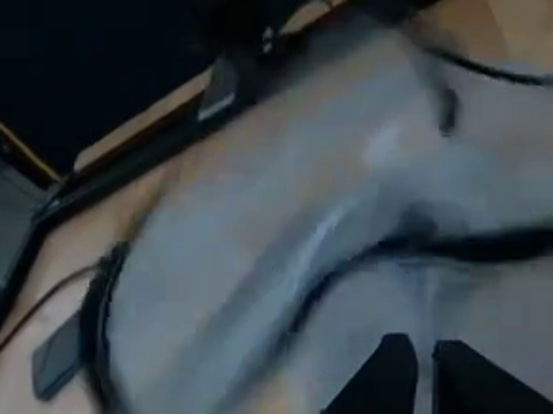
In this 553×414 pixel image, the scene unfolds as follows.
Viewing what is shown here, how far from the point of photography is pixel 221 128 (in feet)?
2.30

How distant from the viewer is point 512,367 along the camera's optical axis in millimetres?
277

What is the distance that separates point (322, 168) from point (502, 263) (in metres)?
0.21

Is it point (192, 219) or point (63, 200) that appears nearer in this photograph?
point (192, 219)

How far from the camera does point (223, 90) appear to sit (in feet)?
2.31

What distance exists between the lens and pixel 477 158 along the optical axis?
0.39m

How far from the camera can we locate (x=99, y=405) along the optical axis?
0.48 meters

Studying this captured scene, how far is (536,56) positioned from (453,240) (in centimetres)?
16.5

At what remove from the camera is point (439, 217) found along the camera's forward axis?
1.243ft

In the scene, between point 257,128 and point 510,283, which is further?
point 257,128

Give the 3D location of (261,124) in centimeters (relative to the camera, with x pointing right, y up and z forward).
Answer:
(-1.3, 8.3, 64.3)

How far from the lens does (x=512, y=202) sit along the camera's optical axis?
0.35 metres

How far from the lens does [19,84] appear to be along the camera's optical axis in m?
1.54

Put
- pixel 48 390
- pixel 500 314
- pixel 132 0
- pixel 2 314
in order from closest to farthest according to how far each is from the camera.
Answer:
pixel 500 314, pixel 48 390, pixel 2 314, pixel 132 0

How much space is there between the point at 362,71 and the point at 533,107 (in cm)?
21.7

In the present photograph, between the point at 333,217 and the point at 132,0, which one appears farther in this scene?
the point at 132,0

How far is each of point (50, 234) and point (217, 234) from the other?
369 mm

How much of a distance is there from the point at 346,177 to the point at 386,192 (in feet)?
0.17

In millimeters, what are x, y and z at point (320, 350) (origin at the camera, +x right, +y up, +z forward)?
(27, -87, 369)

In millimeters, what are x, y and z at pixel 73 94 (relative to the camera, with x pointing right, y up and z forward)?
(-467, 260, 1525)

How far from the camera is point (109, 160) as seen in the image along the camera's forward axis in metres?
0.81

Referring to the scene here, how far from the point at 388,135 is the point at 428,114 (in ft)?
0.11

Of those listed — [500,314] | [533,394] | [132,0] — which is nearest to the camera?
[533,394]
